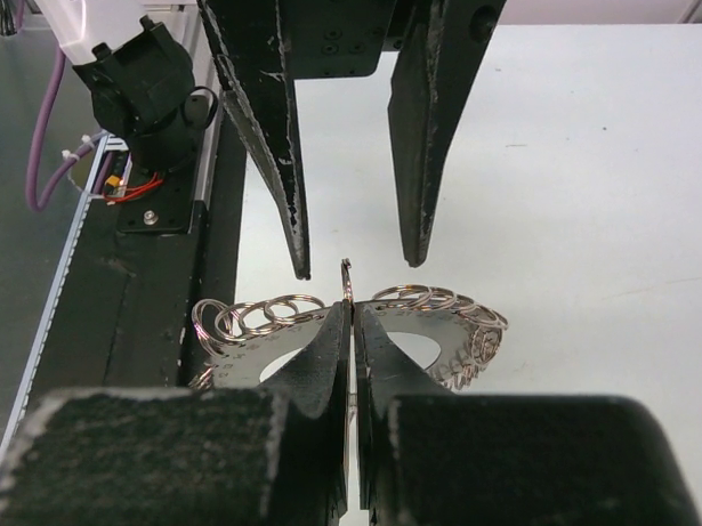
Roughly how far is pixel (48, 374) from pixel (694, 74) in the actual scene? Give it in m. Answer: 0.830 m or so.
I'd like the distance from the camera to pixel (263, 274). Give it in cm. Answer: Approximately 42.9 cm.
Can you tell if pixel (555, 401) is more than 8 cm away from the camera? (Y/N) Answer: N
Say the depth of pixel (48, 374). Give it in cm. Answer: Estimated at 37.0 cm.
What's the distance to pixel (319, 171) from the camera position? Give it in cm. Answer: It's roughly 49.5 cm from the lens.
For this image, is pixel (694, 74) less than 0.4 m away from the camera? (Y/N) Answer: N
